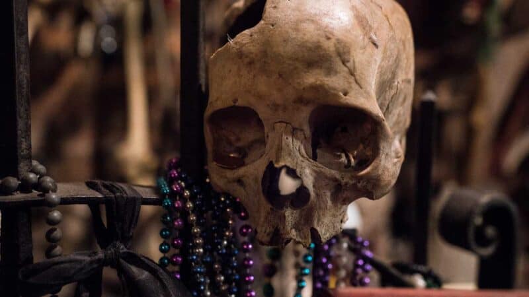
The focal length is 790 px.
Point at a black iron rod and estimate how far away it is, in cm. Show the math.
Location: (424, 176)
Edge pixels: (420, 263), (428, 92)
Span in pixels = √((428 - 420)² + (263 - 92)²) = 171 px
Physical span ≈ 12.0 cm
Depth = focal length × physical span / span in pixels = 790 × 12.0 / 171 = 55.4 cm
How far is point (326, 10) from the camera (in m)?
0.409
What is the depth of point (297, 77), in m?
0.405
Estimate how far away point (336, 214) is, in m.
0.433
